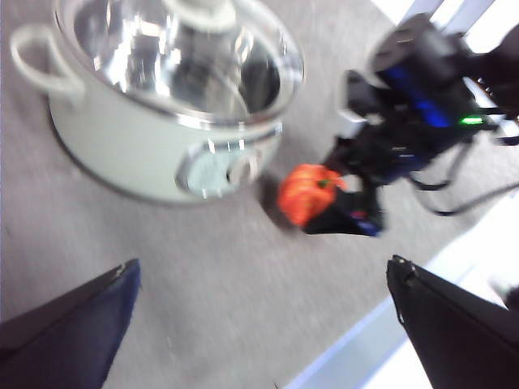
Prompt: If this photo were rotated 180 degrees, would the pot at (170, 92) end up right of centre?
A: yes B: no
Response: A

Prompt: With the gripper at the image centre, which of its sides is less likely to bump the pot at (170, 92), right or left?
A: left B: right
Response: B

